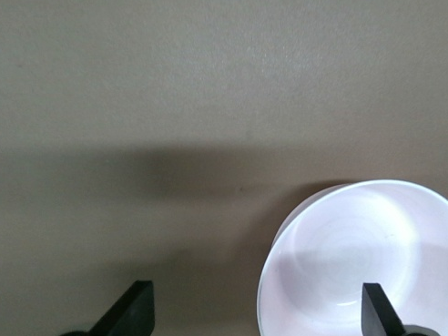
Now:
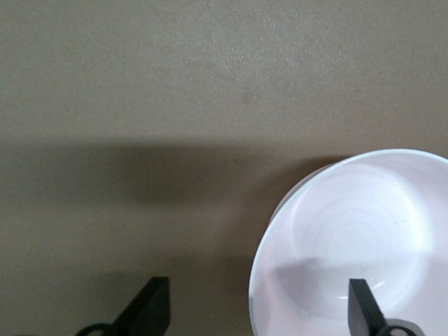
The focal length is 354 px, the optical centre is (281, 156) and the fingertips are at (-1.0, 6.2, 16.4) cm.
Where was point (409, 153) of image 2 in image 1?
[396, 183]
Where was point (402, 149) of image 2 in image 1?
[389, 180]
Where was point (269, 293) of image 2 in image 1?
[275, 303]
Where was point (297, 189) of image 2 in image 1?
[298, 214]
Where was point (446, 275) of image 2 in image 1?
[432, 281]
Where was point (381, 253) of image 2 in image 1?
[374, 264]
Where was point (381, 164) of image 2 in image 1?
[373, 188]
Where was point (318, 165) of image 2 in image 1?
[316, 189]
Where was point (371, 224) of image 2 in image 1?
[365, 239]
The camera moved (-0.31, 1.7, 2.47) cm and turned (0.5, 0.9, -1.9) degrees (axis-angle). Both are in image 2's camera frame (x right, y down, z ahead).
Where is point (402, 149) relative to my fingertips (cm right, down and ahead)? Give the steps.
Same point in image 1: (389, 180)
Lens distortion: small
Corrected for the turn = (389, 180) rotated by (-0.5, -0.9, 1.9) degrees = (382, 186)
Parallax in y = 186 - 149 = 37 px
Pixels from centre = 186 - 156 = 30 px
Depth = (focal length · move down - pixels from centre · move ahead) / parallax = (354 · 1.7 - 30 · 2.47) / 37 = (601.8 - 74.1) / 37 = 527.7 / 37 = 14.3 cm
Right of the camera = (x - centre x) · depth / focal length = (402 - 281) · 14.3 / 354 = 4.9 cm
Down from the camera = (y - centre y) · depth / focal length = (149 - 156) · 14.3 / 354 = -0.3 cm
From the fingertips = (right, down, depth) - fingertips = (4.9, -0.3, 14.3) - (-1.0, 6.2, 16.4) = (5.9, -6.5, -2.1) cm
Is that point where the fingertips would close? no
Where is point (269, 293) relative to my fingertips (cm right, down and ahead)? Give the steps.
Same point in image 1: (275, 303)
Lens distortion: small
Corrected for the turn = (275, 303) rotated by (-0.5, -0.9, 1.9) degrees = (264, 306)
Parallax in y = 306 - 293 = 13 px
Pixels from centre = 306 - 156 = 150 px
Depth = (focal length · move down - pixels from centre · move ahead) / parallax = (354 · 1.7 - 150 · 2.47) / 13 = (601.8 - 370.5) / 13 = 231.3 / 13 = 17.8 cm
Right of the camera = (x - centre x) · depth / focal length = (269 - 281) · 17.8 / 354 = -0.6 cm
Down from the camera = (y - centre y) · depth / focal length = (293 - 156) · 17.8 / 354 = 6.9 cm
From the fingertips = (right, down, depth) - fingertips = (-0.6, 6.9, 17.8) - (-1.0, 6.2, 16.4) = (0.4, 0.7, 1.4) cm
Is that point where the fingertips would close? maybe
